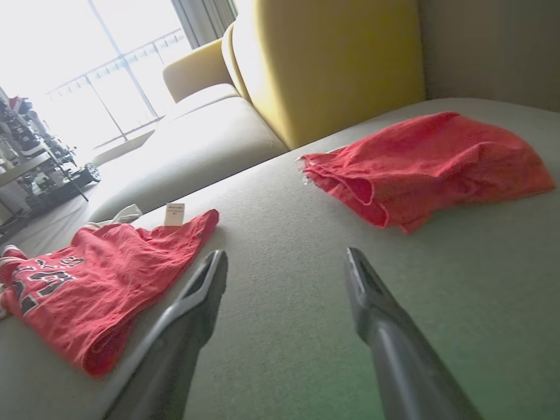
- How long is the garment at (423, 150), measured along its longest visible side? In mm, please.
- Approx. 160 mm
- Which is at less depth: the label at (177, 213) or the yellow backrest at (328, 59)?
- The label
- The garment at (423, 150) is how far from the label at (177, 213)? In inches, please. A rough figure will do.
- Approx. 11 in
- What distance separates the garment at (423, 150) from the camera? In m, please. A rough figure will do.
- Approx. 0.26 m
